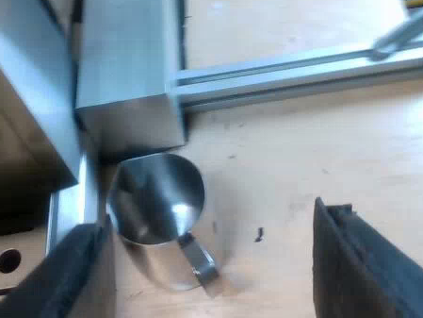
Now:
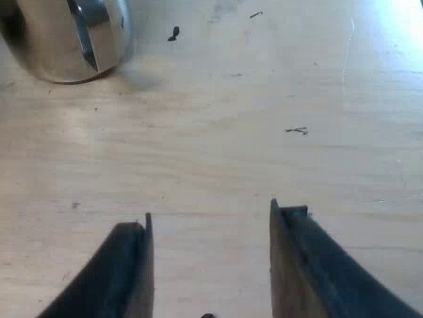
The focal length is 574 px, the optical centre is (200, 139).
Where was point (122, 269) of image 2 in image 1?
on the gripper
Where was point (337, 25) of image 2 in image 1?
[392, 218]
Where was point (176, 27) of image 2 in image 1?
[260, 229]
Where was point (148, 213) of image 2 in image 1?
out of view
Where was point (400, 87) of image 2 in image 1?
out of view
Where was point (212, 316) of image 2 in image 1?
out of view
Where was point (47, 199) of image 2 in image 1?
out of view
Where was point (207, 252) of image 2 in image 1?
out of view
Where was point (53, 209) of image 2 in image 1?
out of view
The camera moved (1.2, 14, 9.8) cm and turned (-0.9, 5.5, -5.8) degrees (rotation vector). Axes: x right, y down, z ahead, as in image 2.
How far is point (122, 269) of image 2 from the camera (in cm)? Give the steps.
Match in image 1: it moves with the camera, so can't triangulate
Depth by eye: about 10.0 cm
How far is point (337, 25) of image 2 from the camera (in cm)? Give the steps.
Match in image 1: (392, 218)
Lens distortion: small
With the camera's turn undone = (392, 218) rotated by (0.9, -5.5, 5.8) degrees = (324, 223)
Parallax in y = 223 - 25 = 198 px
Pixels from centre = 223 - 139 = 84 px
Depth = (focal length * move down - pixels from centre * move ahead) / parallax = (574 * 14 - 84 * 9.8) / 198 = (8036 - 823.2) / 198 = 7212.8 / 198 = 36.4 cm
